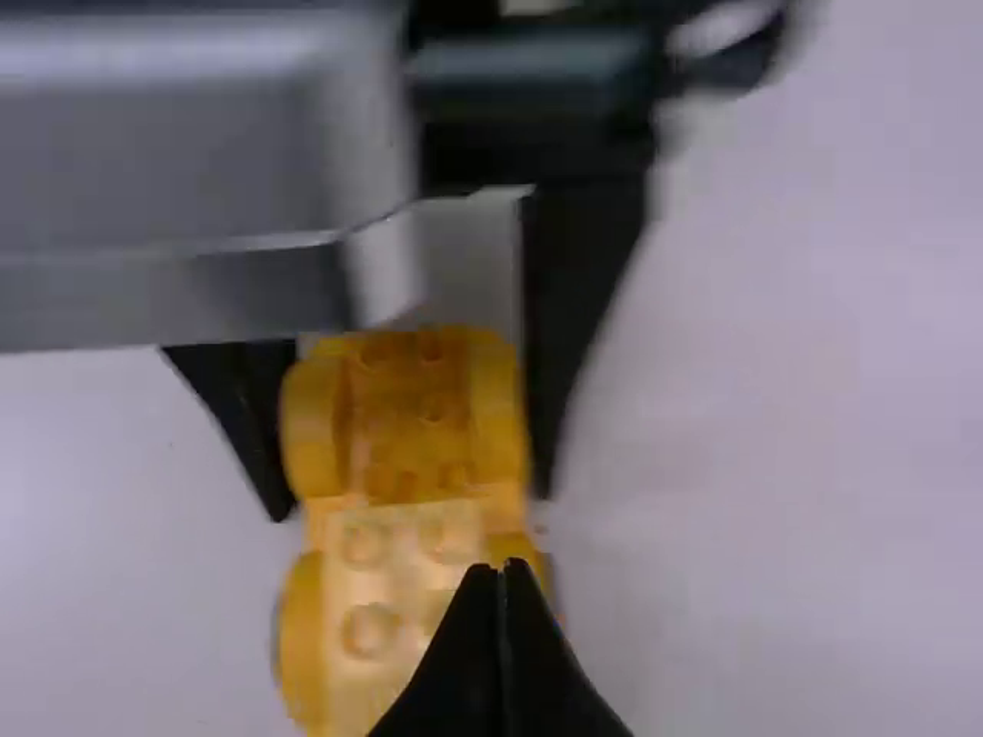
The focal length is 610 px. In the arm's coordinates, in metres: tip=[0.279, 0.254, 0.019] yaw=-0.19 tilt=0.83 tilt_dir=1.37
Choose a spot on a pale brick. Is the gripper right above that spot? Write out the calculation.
Pale brick: at (377, 616)
Where the gripper would land: (497, 596)
Offset right in the image ≈ -0.025 m
Offset up in the image ≈ -0.004 m
Image right, in the arm's axes = (cos(yaw), sin(yaw)) = (cos(-0.19), sin(-0.19)) = (0.982, -0.189)
Image up, in the arm's axes = (-sin(yaw), cos(yaw)) = (0.189, 0.982)
Move = offset right × image right + offset up × image up = -0.025 × (0.982, -0.189) + (-0.004) × (0.189, 0.982) = (-0.025, 0.001) m
Target = tip + move = (0.279, 0.254) + (-0.025, 0.001) = (0.254, 0.255) m
Length of the move = √((-0.025)² + 0.001²) = 0.025 m
Lined up (within 0.02 m)? 0.025 ≥ 0.02, so no
